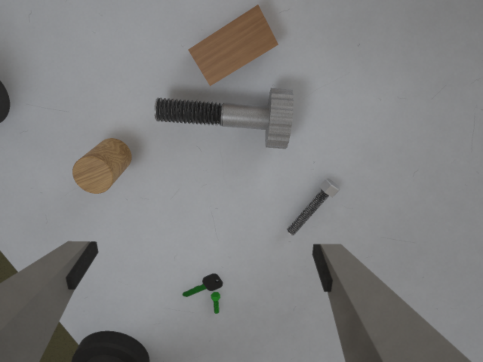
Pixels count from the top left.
To be level with the bolt @ (314, 205), the gripper must still advance twenty centimetres.
Along the tool axis, the block @ (233, 45) sits beyond the tool tip by nineteen centimetres.
Counting only the direction the gripper points, the key @ (206, 284) is ahead of the jaw tips by twenty-two centimetres.
From the viewpoint of this photo, the bolt @ (216, 299) is thirty-nine centimetres away.
The distance separating the bolt @ (235, 115) from the fingertips is eighteen centimetres.
To land the fingertips on point (457, 50), translate the gripper nineteen centimetres right, five centimetres up and twenty-one centimetres forward.
Ignoring sideways offset, the cylinder @ (102, 166) is ahead of the fingertips along the tool axis by seventeen centimetres.
